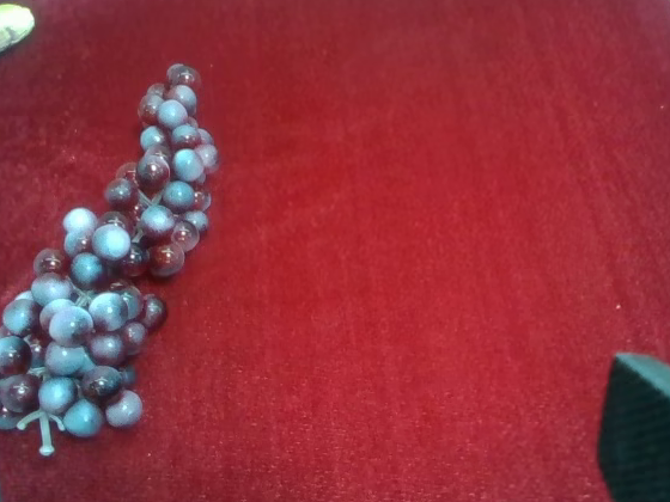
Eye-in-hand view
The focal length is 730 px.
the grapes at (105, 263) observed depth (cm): 40
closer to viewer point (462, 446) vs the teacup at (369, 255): Not visible
